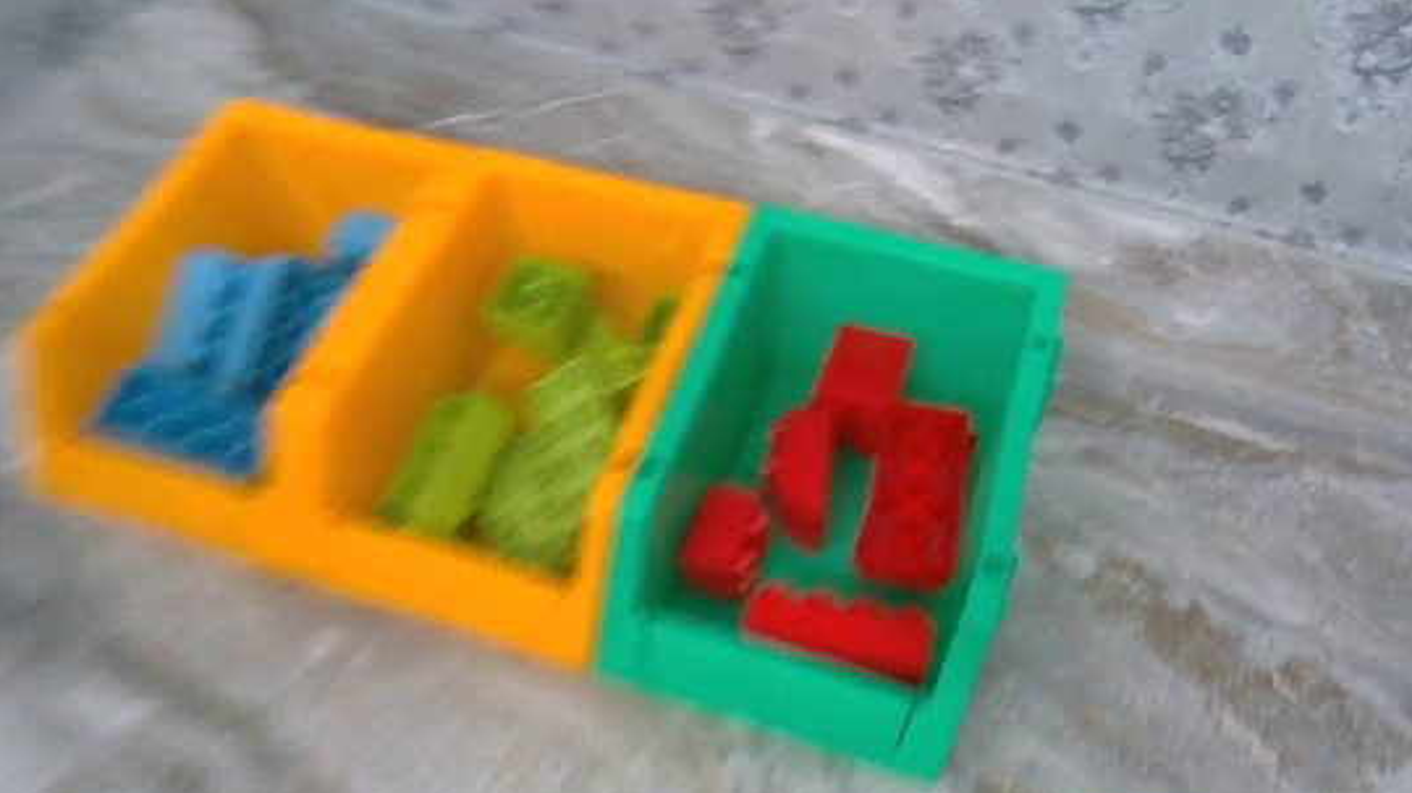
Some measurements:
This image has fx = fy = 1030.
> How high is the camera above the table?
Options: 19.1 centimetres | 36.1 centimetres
36.1 centimetres
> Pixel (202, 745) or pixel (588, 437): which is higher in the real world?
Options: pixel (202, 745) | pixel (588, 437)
pixel (588, 437)
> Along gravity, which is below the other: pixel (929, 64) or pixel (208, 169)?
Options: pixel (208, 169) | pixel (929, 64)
pixel (929, 64)
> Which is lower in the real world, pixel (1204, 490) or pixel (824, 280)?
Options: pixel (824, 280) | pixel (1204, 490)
pixel (1204, 490)
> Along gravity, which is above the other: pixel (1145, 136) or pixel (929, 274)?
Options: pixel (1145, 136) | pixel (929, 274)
pixel (929, 274)
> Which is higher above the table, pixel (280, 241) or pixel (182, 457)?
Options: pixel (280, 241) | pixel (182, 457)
pixel (182, 457)
